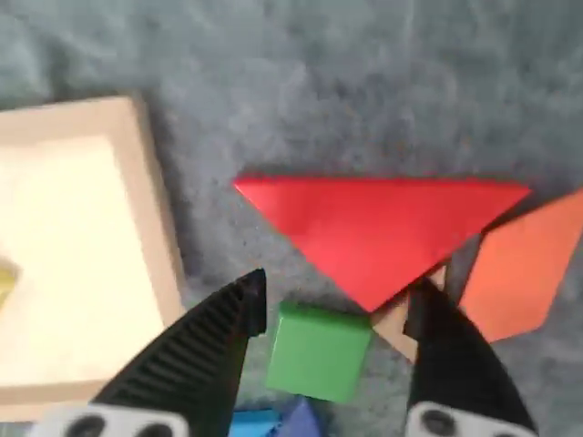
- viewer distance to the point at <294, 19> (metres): 0.121
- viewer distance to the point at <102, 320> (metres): 0.163
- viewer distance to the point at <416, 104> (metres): 0.128
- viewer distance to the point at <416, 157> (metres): 0.134
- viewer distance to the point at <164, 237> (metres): 0.140
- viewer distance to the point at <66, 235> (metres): 0.150
